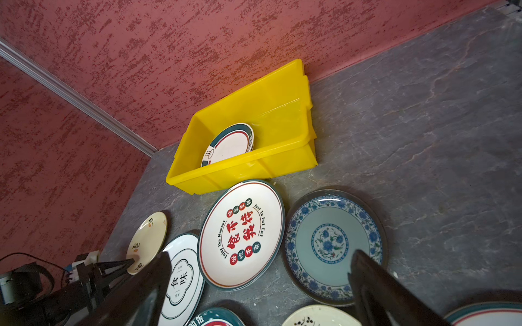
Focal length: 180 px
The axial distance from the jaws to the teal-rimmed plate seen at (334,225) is 15.0 cm.
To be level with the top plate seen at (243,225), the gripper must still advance 21.4 cm.
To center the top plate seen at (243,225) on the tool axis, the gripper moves 2.5 cm to the left and 19.5 cm down.
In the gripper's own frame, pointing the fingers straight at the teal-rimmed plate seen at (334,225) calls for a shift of 12.4 cm to the right and 13.1 cm down.
